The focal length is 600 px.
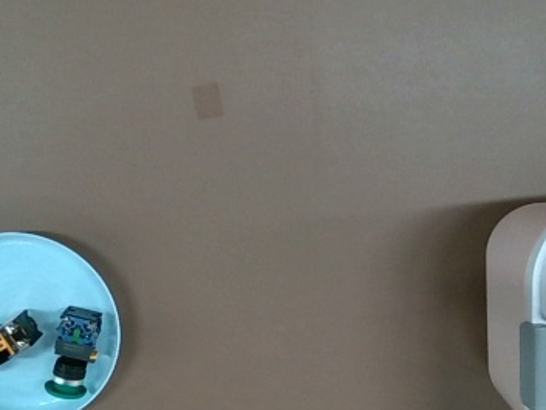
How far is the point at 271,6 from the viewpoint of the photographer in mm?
526

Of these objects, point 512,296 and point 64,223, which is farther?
point 64,223

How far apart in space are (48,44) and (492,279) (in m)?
0.43

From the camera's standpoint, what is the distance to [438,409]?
22.92 inches

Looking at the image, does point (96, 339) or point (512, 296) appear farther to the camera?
point (96, 339)

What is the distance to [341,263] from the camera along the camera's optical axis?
0.56 m

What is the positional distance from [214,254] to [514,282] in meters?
0.25

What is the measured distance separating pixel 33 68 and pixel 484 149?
0.41 meters

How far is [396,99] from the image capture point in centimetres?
54.4

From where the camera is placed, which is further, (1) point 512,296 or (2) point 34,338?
(2) point 34,338

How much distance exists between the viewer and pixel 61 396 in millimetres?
514

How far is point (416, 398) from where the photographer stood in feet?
1.90

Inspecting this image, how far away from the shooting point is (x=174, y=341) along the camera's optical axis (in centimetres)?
55.3

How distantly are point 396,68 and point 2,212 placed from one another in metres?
0.37

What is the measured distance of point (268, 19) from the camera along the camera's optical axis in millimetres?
527

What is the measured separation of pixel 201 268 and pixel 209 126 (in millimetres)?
129

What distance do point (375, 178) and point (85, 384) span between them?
328mm

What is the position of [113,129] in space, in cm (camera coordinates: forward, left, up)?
(52.6, 14.1, 6.7)

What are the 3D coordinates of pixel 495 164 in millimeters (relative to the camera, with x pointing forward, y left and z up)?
(558, -201, 36)

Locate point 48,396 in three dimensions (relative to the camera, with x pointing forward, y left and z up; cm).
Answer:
(54.4, 21.3, -18.2)

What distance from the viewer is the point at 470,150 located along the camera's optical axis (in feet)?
1.82
